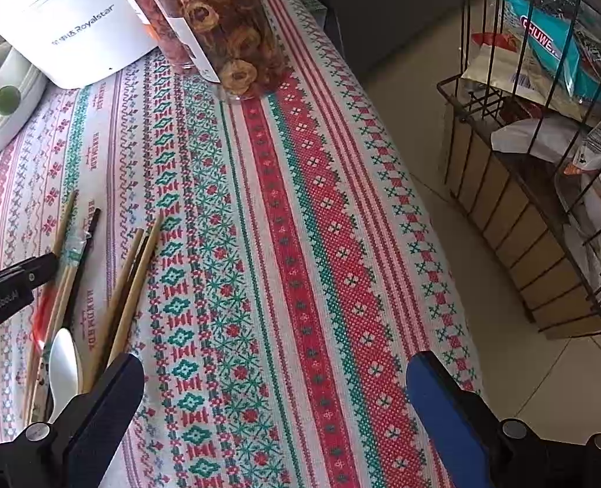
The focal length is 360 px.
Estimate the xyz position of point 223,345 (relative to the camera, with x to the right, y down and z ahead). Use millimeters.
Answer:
(-38, 51, 172)

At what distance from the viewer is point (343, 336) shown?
0.525 feet

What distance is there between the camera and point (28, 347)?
19.8 centimetres

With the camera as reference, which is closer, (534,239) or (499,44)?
(499,44)

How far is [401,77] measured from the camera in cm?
58.9

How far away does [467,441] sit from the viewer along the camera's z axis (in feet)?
0.23

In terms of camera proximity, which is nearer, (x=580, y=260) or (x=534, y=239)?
(x=580, y=260)

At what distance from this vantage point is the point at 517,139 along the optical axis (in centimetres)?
25.5

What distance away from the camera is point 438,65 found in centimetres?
58.6

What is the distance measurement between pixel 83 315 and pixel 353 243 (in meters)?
0.17

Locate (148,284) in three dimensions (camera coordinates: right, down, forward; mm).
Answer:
(-88, 23, 195)

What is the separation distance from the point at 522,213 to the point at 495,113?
0.317ft

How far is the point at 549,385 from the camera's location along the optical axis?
0.38m

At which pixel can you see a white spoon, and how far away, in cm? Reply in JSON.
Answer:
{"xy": [65, 371], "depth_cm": 17.4}

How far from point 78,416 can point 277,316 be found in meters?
0.11

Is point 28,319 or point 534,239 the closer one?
point 28,319

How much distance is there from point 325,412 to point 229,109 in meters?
0.20

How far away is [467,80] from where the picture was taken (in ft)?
0.96
